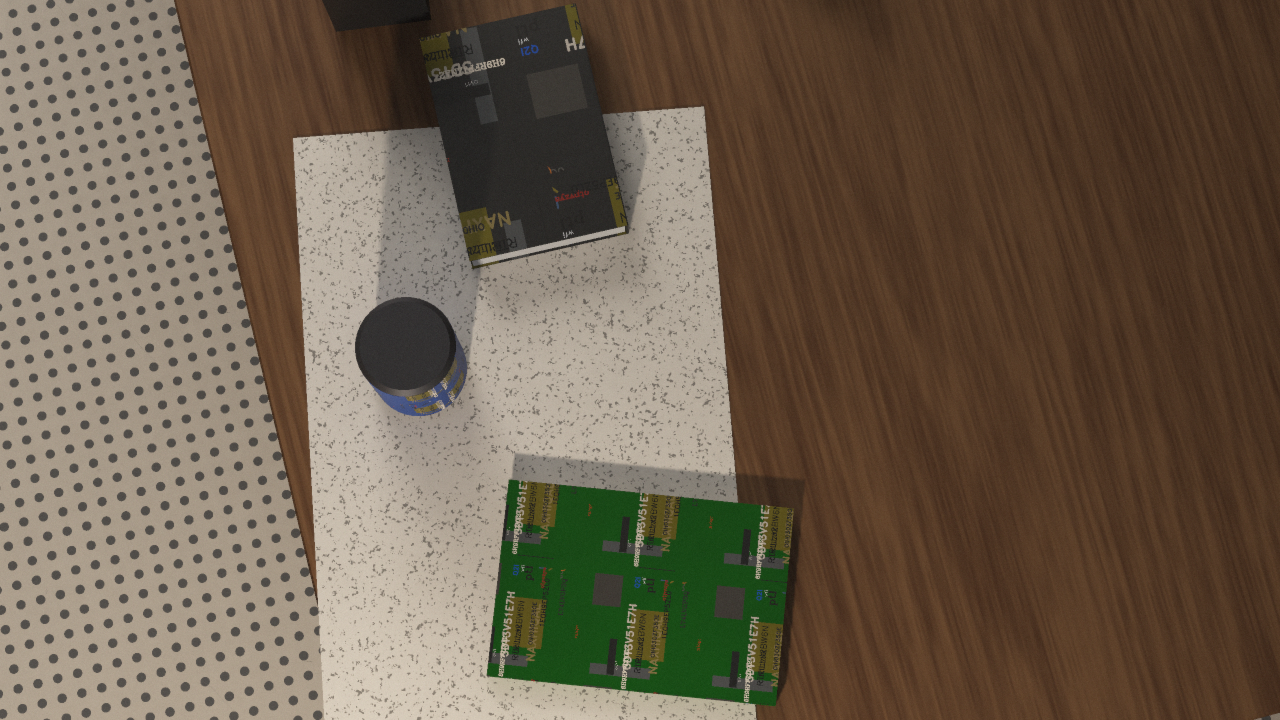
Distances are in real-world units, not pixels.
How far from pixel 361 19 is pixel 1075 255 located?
591mm

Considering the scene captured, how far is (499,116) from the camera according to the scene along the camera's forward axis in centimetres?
176.4

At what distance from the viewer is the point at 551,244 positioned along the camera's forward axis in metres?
1.762

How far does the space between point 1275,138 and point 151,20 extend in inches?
49.60

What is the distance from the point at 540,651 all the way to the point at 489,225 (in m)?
0.329

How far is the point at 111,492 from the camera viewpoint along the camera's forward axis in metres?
2.391

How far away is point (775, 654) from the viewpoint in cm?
171.1

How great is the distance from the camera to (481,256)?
174.6 cm

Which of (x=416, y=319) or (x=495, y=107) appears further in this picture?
(x=495, y=107)

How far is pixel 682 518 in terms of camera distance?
68.07 inches

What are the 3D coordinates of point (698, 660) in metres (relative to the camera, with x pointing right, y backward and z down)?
(0.044, -1.711, 0.227)

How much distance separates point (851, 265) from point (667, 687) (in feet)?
1.177

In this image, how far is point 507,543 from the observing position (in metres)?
1.726

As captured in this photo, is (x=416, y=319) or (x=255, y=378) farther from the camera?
(x=255, y=378)

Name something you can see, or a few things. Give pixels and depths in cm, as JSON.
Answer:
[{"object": "can", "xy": [411, 356], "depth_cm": 165.1}]

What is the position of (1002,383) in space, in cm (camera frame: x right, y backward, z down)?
(28.2, -175.8, 1.8)

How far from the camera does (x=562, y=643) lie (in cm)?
171.4

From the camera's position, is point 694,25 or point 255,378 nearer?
point 694,25
